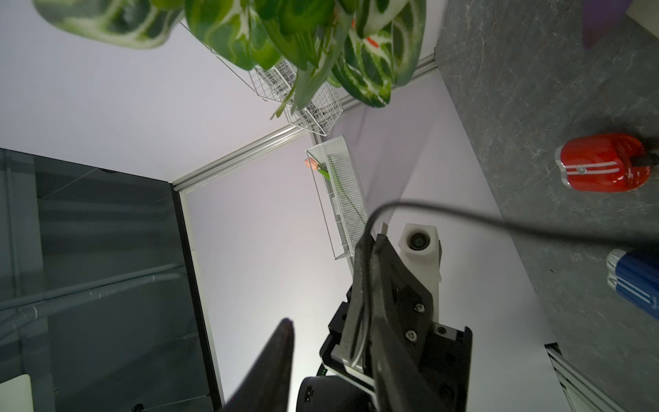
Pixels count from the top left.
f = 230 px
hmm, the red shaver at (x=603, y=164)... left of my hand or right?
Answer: right
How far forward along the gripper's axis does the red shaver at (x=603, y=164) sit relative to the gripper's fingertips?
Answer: 150 mm
